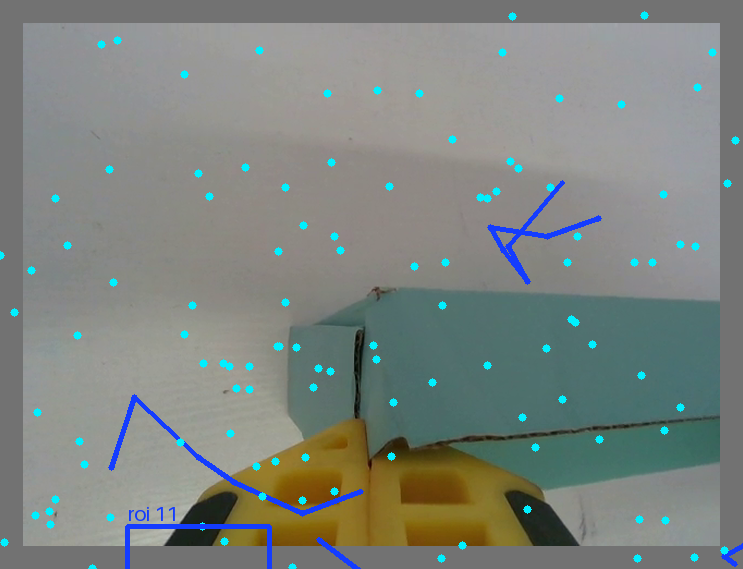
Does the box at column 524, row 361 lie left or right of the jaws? right
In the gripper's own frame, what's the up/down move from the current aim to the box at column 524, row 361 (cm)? up by 2.0
